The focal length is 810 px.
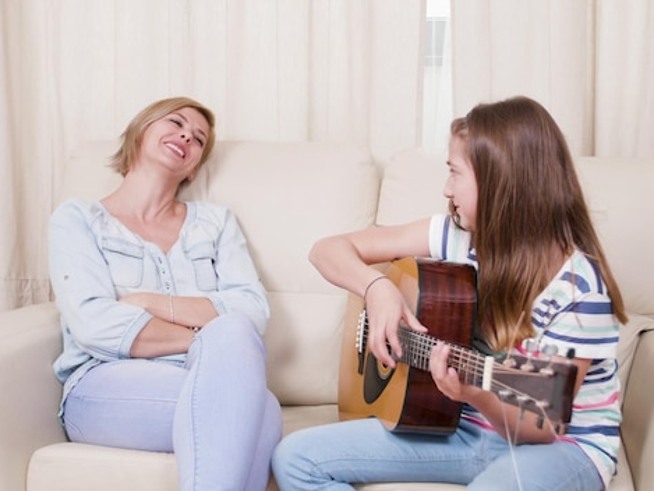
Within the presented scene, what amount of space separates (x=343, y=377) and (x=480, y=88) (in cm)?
90

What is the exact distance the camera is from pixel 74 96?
243 cm

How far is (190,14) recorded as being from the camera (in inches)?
92.9

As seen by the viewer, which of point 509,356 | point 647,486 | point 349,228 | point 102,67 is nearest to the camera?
point 509,356

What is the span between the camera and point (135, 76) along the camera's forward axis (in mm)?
2385

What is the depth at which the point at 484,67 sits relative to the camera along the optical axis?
7.12ft

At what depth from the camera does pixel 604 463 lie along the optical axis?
128 centimetres

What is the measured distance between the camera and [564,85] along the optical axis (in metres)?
2.09

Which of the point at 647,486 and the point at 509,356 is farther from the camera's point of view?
the point at 647,486

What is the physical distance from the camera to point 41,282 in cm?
247

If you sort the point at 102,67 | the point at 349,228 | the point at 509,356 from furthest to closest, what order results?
the point at 102,67 → the point at 349,228 → the point at 509,356

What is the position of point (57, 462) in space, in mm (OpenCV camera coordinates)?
(-482, 389, 1480)

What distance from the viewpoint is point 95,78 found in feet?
7.90

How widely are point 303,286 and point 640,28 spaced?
1107 millimetres

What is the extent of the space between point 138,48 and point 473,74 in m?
0.97

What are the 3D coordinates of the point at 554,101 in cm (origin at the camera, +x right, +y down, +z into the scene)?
(60, -38, 210)

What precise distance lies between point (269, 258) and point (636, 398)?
879 mm

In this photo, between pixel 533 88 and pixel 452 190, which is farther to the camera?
pixel 533 88

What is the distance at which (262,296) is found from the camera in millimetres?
1800

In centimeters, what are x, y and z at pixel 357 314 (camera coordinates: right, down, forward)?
(7, 15, 176)

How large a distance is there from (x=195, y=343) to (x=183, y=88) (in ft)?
3.42

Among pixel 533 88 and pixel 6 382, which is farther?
pixel 533 88

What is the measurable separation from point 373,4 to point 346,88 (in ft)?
0.78
